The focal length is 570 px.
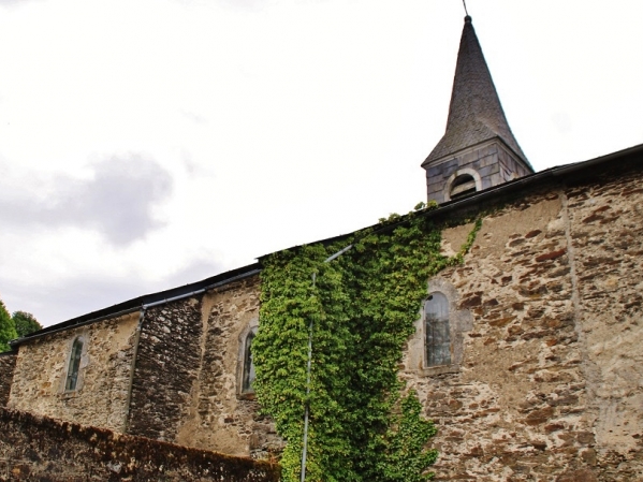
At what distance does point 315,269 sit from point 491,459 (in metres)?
4.38

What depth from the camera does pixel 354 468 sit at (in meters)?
9.48

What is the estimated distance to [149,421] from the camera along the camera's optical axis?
11623mm

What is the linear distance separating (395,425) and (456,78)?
41.8 feet

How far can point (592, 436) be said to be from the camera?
7562mm

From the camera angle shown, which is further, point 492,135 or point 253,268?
point 492,135

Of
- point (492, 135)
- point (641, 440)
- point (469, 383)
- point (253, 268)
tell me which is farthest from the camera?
point (492, 135)

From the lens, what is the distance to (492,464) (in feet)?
27.1

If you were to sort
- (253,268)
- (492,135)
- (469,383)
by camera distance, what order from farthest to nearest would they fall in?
(492,135) > (253,268) > (469,383)

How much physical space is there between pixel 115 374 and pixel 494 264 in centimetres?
826

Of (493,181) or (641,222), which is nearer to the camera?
(641,222)

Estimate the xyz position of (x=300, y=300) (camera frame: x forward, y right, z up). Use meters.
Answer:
(10.50, -0.40, -1.09)

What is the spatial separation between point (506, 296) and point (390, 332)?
209 cm

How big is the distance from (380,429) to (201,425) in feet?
14.8

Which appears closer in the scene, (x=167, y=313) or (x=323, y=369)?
(x=323, y=369)

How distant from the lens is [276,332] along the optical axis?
10751mm

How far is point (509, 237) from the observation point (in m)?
9.31

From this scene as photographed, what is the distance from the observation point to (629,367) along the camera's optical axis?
24.9 ft

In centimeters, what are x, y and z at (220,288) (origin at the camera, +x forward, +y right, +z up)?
(1334, -240, -112)

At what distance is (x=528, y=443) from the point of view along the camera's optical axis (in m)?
8.01

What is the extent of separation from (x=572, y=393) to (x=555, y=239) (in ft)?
7.51

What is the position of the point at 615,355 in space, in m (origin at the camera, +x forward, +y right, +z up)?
(7.73, 3.89, -1.52)

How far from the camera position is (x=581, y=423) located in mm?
7683
